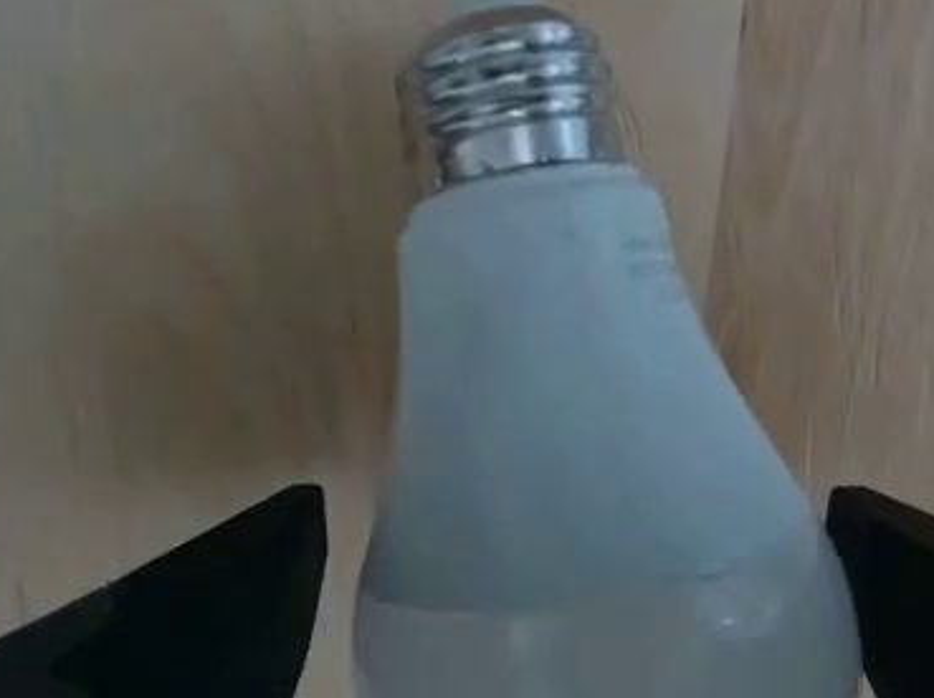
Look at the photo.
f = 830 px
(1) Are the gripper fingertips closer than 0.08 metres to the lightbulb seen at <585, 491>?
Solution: Yep.
